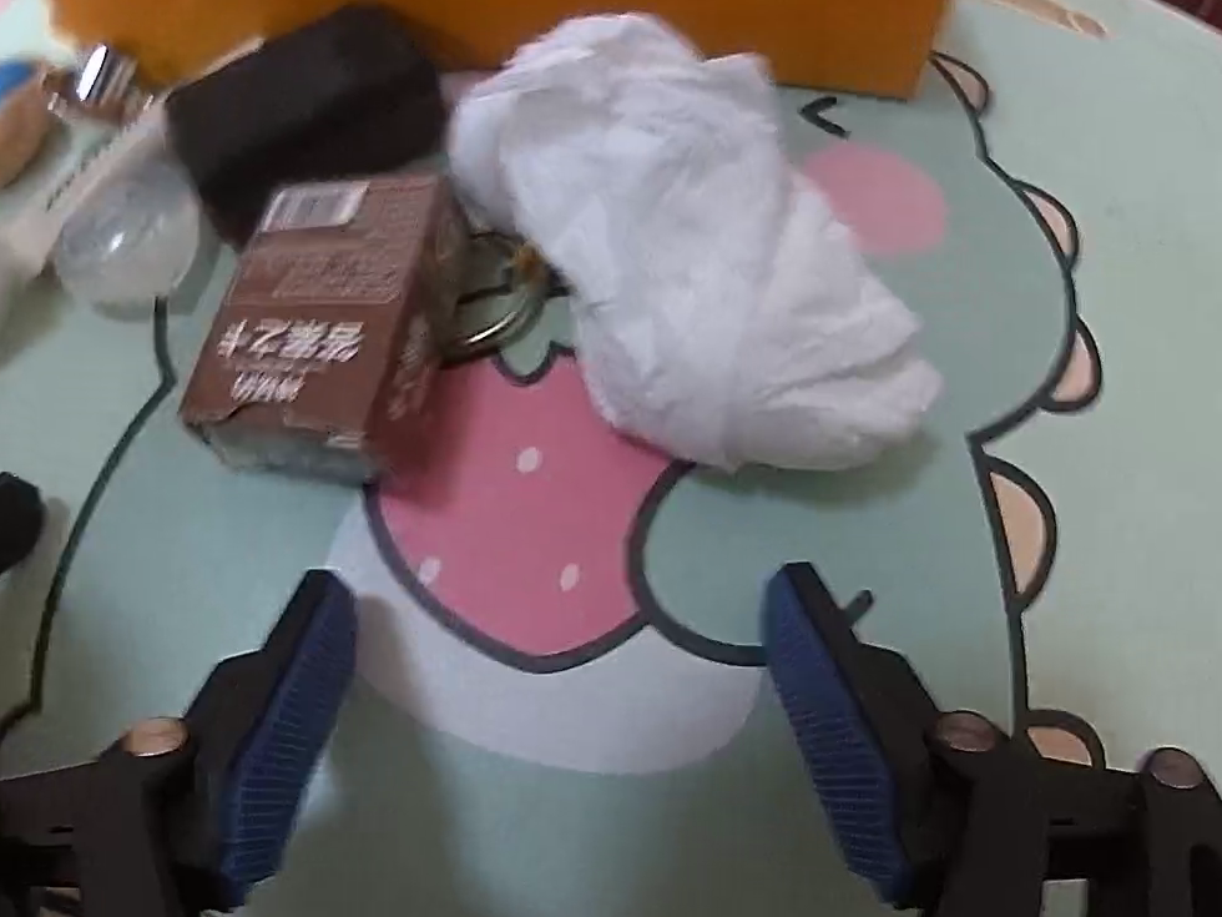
If the image were rotated a full 360 degrees, which side would the brown carton at pixel 334,321 be on, right or left? Answer: left
Was the camera aimed too far right to have the brown carton at pixel 334,321 centred? Answer: yes
